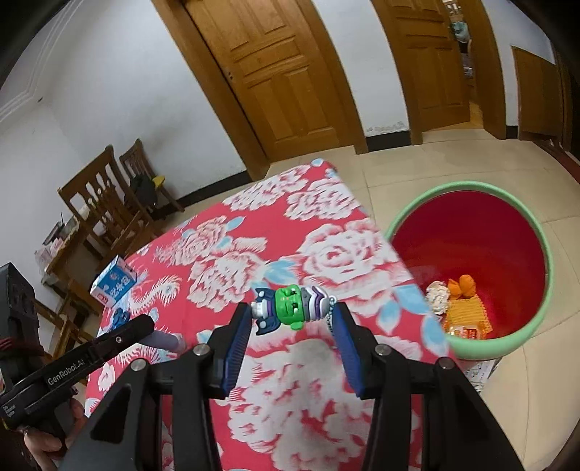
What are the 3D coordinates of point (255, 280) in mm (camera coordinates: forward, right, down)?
(254, -40, 33)

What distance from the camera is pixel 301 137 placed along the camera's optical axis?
1717 millimetres

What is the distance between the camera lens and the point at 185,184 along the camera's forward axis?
1948 millimetres

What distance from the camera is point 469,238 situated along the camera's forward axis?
0.29 metres

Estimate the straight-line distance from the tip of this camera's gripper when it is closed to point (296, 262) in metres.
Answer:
0.12

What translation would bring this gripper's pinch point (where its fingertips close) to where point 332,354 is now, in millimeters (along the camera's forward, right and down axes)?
(34, 32, 46)

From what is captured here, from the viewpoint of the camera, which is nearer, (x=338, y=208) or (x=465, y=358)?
(x=465, y=358)

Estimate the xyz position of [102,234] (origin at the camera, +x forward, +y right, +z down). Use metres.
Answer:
(1.912, -2.211, -0.205)

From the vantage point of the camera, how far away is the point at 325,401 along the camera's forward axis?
138 mm

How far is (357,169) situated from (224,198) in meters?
1.15

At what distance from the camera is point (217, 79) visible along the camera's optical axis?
1.29 m

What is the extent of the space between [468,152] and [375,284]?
5.395ft

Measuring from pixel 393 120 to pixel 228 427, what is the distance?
1752 mm

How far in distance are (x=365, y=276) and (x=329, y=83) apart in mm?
1690

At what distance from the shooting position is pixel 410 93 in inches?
42.16

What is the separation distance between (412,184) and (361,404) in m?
1.25

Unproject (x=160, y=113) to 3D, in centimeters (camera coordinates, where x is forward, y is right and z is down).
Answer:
(137.7, -110.2, -117.4)

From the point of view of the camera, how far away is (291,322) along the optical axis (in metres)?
0.12

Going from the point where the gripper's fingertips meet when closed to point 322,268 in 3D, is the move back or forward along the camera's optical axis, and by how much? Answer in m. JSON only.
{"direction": "forward", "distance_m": 0.098}

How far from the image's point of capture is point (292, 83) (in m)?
1.36

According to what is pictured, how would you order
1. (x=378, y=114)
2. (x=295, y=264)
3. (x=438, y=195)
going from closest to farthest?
(x=295, y=264) → (x=438, y=195) → (x=378, y=114)

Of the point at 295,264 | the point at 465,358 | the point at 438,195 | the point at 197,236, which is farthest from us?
the point at 197,236

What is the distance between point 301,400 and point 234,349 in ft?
0.34

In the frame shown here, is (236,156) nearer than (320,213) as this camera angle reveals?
No

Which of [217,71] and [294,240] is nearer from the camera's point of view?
[294,240]

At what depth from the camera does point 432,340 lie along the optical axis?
0.443ft

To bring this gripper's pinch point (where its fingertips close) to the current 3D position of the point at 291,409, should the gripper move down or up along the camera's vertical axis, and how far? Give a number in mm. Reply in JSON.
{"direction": "down", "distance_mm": 87}
